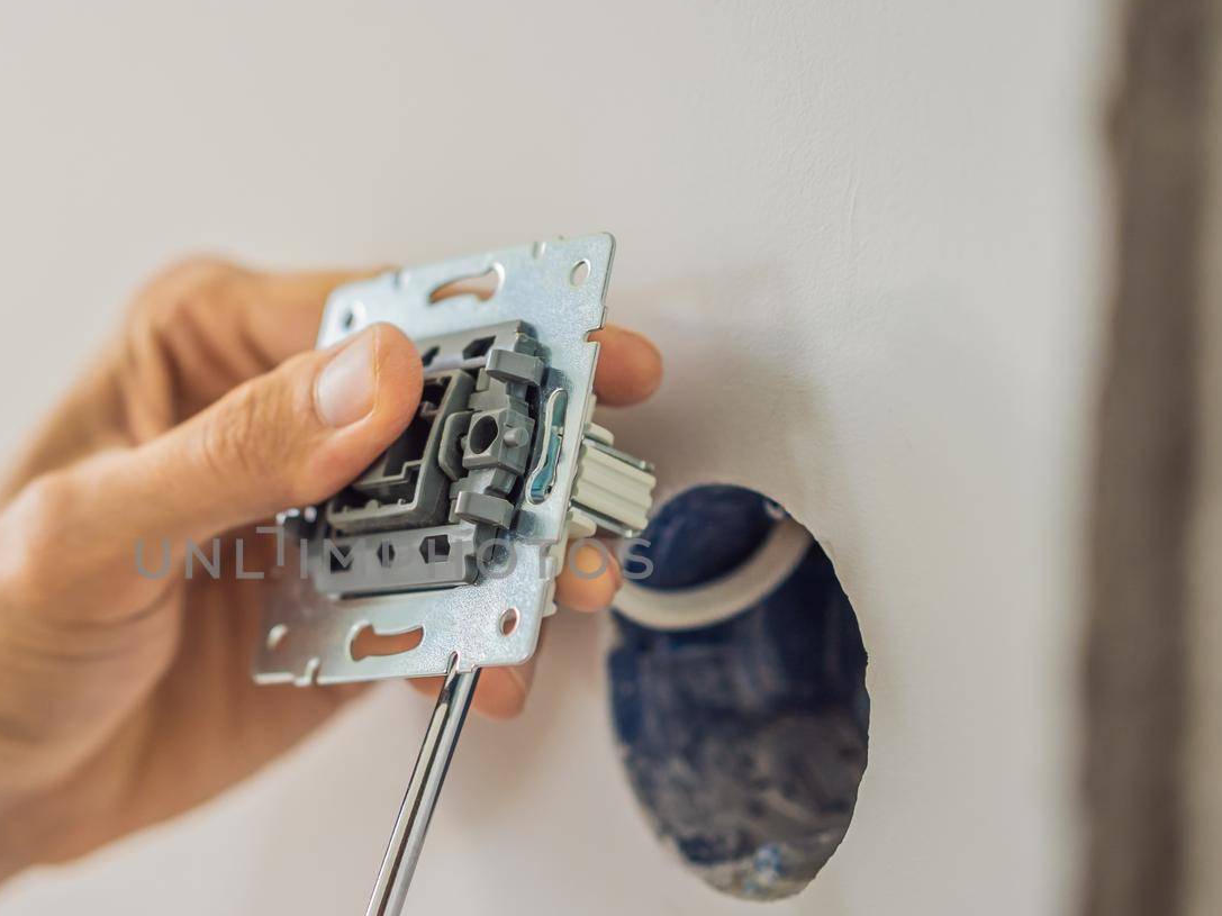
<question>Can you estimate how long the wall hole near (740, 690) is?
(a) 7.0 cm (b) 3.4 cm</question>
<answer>a</answer>
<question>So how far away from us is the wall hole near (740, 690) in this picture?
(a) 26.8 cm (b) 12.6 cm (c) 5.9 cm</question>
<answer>a</answer>
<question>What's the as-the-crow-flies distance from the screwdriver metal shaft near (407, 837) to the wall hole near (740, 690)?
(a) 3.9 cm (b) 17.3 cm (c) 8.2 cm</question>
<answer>c</answer>
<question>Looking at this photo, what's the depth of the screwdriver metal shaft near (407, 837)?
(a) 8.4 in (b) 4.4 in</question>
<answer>a</answer>
